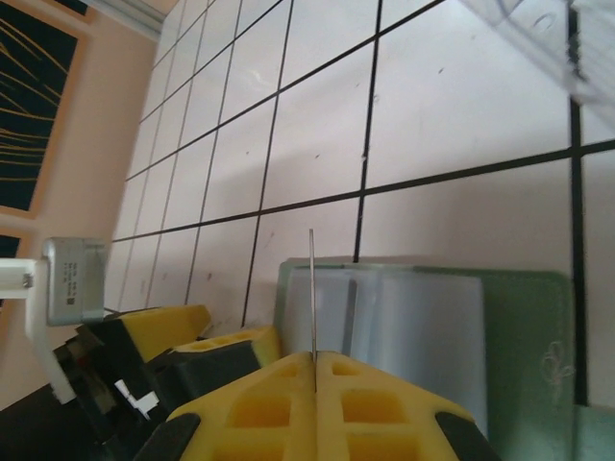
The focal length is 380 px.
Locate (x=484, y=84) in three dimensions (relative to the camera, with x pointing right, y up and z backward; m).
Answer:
(0.079, 0.067, -0.167)

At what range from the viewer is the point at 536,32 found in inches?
6.06

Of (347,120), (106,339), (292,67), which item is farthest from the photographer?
(292,67)

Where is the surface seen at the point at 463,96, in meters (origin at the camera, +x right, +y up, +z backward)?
(0.072, 0.064, -0.174)

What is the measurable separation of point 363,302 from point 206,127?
293 mm

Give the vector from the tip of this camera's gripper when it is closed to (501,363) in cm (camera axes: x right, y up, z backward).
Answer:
(6.8, -1.3, -4.4)

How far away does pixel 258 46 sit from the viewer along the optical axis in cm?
35.0

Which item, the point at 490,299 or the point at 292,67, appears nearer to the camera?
the point at 490,299

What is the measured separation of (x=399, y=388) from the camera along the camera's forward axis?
0.07m

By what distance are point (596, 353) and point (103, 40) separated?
0.81 m

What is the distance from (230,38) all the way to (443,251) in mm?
355

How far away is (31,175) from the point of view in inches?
23.15

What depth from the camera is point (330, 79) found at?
255mm

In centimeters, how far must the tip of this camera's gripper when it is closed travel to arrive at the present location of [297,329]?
13.2

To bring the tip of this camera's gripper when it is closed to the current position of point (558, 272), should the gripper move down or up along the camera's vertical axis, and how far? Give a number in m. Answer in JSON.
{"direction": "up", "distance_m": 0.021}

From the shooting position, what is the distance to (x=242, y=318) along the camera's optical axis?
0.27 metres

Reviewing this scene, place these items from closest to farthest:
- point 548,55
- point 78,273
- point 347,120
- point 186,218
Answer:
point 548,55 < point 78,273 < point 347,120 < point 186,218

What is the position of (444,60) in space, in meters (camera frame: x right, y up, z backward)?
(0.068, 0.086, -0.187)

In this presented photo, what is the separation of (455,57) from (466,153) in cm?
5.2

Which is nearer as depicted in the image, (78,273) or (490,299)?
(490,299)

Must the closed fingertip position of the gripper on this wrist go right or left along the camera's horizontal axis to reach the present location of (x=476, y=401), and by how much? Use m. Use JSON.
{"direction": "right", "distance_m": 0.061}

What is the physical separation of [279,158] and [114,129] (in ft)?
1.69

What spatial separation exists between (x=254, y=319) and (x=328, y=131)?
135mm

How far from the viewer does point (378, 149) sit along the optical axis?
207 mm

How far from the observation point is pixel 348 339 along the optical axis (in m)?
0.19

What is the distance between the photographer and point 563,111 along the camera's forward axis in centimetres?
14.0
